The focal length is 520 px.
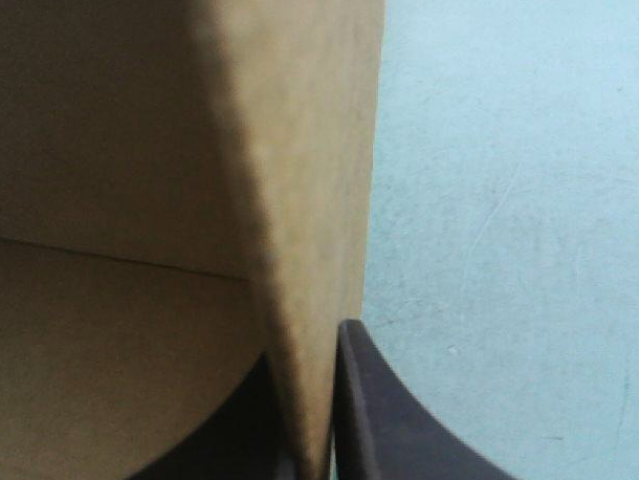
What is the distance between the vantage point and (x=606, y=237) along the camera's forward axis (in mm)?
252

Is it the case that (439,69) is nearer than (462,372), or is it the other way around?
(462,372)

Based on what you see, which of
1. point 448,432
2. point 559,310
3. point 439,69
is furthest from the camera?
point 439,69

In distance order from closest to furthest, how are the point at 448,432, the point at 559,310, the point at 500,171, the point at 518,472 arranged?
the point at 448,432 → the point at 518,472 → the point at 559,310 → the point at 500,171

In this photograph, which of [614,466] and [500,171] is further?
[500,171]

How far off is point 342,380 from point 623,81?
0.310 m

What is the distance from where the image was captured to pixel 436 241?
0.252 metres

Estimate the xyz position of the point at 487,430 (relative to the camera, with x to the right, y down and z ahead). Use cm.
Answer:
(6.4, 7.2, 20.2)

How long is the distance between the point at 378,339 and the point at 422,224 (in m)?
0.066

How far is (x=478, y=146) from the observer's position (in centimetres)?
28.8

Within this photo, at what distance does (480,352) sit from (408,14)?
25.2 centimetres

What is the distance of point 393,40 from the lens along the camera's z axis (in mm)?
346

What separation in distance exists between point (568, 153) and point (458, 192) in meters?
0.068

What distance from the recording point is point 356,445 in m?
0.074

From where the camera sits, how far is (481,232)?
0.255m

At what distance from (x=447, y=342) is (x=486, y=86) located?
0.570 ft

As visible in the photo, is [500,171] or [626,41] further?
[626,41]

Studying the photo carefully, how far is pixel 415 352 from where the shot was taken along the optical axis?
0.722 ft

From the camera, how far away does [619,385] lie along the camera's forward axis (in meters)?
0.211

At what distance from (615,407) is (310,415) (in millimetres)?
175

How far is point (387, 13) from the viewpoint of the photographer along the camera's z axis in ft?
1.193

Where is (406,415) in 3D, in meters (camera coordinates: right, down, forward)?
(0.013, 0.027, 0.081)

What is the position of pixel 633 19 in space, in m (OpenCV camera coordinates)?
(0.214, -0.151, 0.353)
